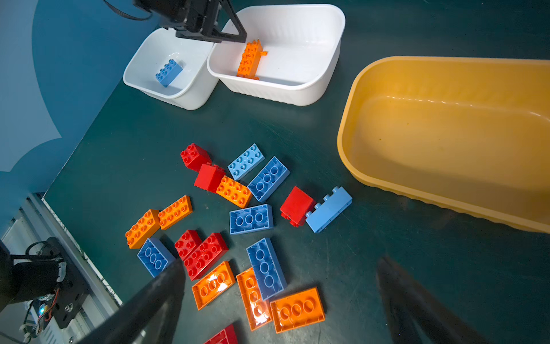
Determine whether the red brick @ 296,205 is narrower than 20mm. True or false?
false
Estimate how far from the lens the red brick @ 296,205 is.
roughly 270mm
How far away from the viewer does the light blue brick @ 328,210 sit?
roughly 253mm
